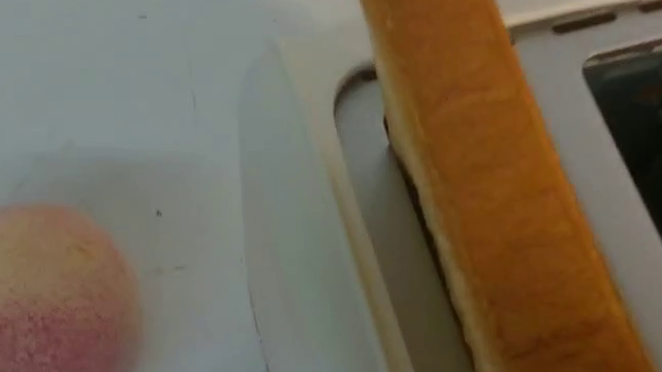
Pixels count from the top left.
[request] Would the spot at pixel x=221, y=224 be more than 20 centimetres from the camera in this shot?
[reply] Yes
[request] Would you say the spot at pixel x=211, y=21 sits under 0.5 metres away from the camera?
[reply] Yes
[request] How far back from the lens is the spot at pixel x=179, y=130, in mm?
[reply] Roughly 357 millimetres
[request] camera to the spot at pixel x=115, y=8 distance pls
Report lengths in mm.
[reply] Roughly 382 millimetres
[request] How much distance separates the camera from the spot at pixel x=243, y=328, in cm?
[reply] Roughly 31.9 centimetres
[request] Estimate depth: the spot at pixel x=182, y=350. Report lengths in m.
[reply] Roughly 0.314 metres
